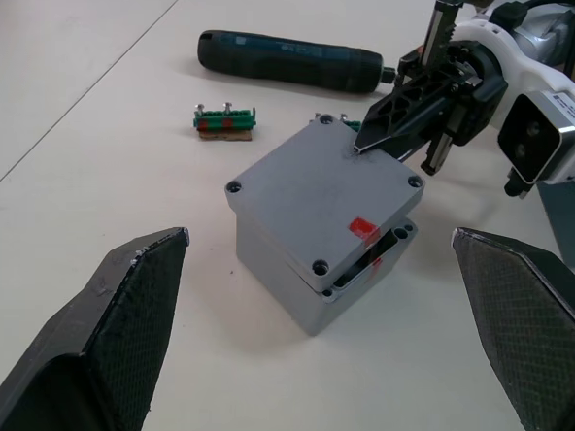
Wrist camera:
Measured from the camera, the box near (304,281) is 174 millimeters away.
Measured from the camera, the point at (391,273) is 242 millimeters away.
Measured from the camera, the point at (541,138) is 205 millimeters away.
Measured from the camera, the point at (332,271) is 164 millimeters away.
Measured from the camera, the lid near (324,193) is 185 millimeters away.
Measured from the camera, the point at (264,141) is 305 millimeters away.
